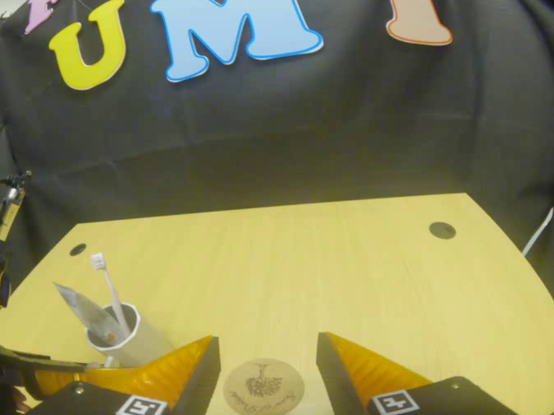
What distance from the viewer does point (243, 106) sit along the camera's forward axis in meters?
0.529

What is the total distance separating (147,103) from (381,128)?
1.796 feet

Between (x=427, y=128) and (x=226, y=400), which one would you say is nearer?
(x=226, y=400)

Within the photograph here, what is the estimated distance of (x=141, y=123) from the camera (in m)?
0.591

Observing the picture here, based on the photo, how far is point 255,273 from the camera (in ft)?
1.380

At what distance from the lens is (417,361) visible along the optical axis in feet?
0.750

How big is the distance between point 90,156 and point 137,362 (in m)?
0.711

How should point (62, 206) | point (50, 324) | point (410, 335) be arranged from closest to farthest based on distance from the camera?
point (410, 335)
point (50, 324)
point (62, 206)

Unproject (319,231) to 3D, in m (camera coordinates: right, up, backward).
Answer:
(0.082, -0.052, -0.503)

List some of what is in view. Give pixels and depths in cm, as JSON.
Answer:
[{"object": "cup", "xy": [123, 339], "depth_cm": 21.5}, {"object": "coaster", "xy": [263, 389], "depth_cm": 22.9}]

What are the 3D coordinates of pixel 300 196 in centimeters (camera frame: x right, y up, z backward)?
(5.5, 3.0, -62.1)

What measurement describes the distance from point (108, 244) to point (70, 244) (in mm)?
171

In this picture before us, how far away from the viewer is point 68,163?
2.188ft

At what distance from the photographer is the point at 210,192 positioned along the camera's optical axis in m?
0.664

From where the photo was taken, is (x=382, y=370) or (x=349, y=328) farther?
(x=349, y=328)

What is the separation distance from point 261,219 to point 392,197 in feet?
0.997

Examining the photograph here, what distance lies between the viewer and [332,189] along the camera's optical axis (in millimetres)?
595

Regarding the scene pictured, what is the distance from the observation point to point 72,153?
64.9cm
